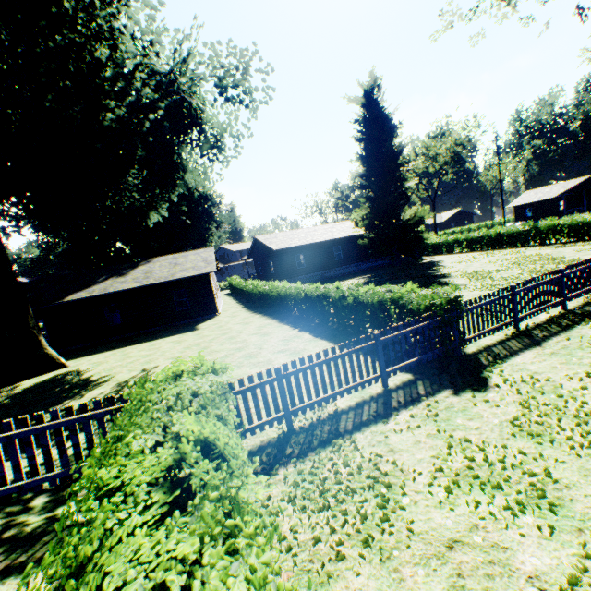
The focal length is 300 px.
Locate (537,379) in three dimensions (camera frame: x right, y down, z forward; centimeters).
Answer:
(499, 174, 608)

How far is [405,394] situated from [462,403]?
1121 mm

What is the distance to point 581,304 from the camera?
10.0 m

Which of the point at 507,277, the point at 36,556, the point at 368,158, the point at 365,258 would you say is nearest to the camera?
the point at 36,556

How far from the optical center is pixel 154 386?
4191mm

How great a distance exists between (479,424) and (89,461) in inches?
226

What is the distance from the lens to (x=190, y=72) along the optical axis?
51.3ft

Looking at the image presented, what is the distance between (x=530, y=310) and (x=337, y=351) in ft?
20.2

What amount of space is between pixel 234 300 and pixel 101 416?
92.3 ft

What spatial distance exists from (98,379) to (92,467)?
1235cm

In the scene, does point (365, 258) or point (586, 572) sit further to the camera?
point (365, 258)

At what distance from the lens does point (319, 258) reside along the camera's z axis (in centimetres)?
3431

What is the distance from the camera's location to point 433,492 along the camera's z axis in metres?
4.04

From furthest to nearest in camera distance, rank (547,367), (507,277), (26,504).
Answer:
1. (507,277)
2. (547,367)
3. (26,504)

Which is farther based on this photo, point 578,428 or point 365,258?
point 365,258

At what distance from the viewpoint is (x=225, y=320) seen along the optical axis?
2086 centimetres

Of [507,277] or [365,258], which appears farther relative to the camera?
[365,258]

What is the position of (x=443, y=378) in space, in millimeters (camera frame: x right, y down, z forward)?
(3515, 1960, 7008)

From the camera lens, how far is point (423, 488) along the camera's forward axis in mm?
4141

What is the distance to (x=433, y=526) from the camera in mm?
3576

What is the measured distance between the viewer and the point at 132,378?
11945mm

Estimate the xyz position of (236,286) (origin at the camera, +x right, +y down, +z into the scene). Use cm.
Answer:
(-672, -100, 3384)

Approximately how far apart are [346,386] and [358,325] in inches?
199
